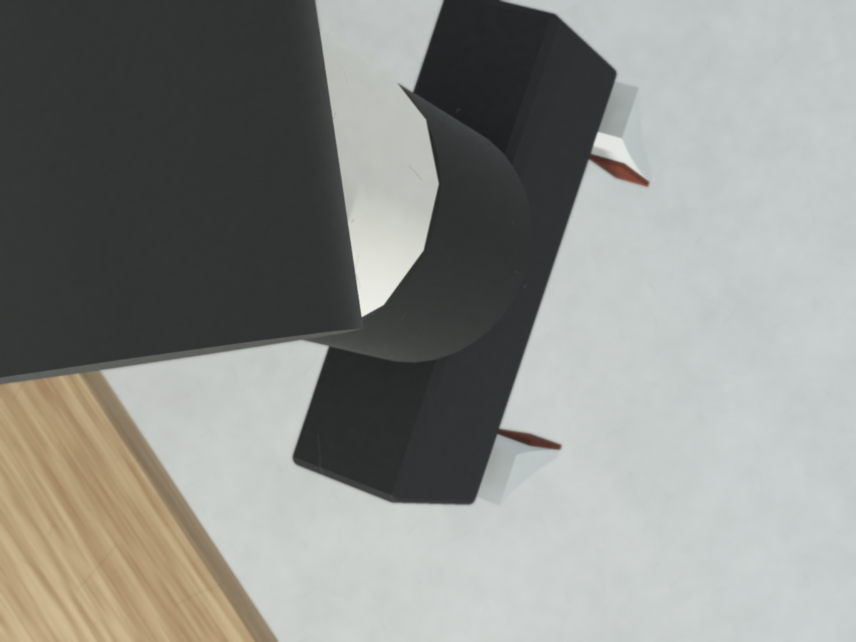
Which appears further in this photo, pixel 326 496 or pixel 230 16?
pixel 326 496

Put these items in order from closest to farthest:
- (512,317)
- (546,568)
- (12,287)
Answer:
(12,287) → (512,317) → (546,568)

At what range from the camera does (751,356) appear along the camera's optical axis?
1.393 metres

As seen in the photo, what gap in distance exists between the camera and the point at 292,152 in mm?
216

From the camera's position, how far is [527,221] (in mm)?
335

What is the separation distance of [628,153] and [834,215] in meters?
1.026

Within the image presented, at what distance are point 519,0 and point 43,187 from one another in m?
1.234

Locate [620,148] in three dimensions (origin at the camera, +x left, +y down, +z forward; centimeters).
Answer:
(-4.9, -4.5, 41.0)

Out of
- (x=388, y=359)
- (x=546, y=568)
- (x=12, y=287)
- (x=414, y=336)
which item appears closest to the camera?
(x=12, y=287)

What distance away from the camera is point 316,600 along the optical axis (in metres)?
1.390

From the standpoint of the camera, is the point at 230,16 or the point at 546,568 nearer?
the point at 230,16

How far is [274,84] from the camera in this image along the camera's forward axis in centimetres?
21.5

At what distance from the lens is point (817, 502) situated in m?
1.392

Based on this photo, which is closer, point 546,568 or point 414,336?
point 414,336

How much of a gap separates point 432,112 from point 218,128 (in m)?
0.103

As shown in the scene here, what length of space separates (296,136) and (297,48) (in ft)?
0.044

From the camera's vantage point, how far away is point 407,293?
29.5 cm

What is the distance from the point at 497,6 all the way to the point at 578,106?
0.034 metres

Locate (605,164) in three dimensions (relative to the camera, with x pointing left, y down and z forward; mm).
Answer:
(-49, -43, 440)

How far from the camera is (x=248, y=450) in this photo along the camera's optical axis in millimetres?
1392

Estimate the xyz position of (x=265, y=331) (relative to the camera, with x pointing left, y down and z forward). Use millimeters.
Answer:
(21, 1, 208)

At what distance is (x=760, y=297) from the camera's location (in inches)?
54.89

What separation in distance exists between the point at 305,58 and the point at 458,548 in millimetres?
1191
